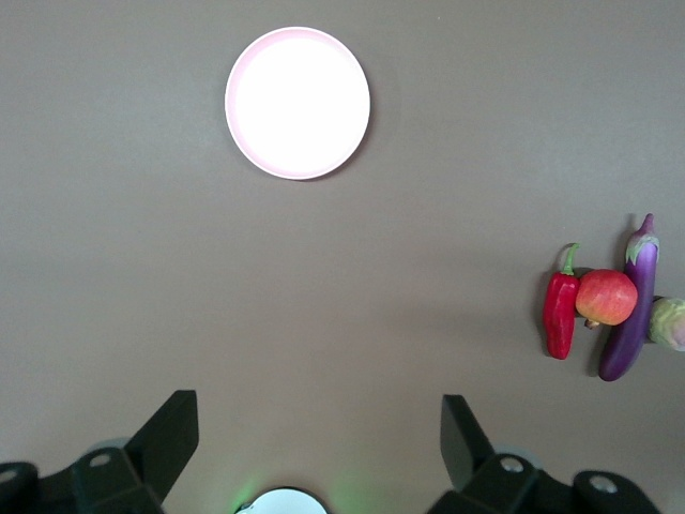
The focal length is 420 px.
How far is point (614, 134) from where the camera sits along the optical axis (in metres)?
0.577

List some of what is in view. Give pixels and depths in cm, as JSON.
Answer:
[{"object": "pink plate", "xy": [297, 102], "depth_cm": 57.8}, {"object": "chili", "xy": [559, 311], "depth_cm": 58.7}]

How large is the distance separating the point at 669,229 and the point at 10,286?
100.8 centimetres

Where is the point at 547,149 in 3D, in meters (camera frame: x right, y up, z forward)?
(0.285, 0.159, 0.584)

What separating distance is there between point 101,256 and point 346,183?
0.393 meters

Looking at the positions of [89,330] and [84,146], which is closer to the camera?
[84,146]

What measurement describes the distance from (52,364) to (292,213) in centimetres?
47.0

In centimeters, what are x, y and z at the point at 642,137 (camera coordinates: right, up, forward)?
(41.7, 17.4, 57.7)

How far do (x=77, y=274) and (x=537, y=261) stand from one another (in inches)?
27.75

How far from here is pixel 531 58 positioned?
0.562 meters

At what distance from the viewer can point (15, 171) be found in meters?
0.615

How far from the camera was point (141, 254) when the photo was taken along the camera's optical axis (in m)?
0.632

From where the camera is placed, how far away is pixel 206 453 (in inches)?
27.22

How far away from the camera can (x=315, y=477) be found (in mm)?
691

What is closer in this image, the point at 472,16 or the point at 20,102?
the point at 472,16

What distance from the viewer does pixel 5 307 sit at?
65.6 cm

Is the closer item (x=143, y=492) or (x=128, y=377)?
(x=143, y=492)

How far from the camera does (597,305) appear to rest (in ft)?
1.839
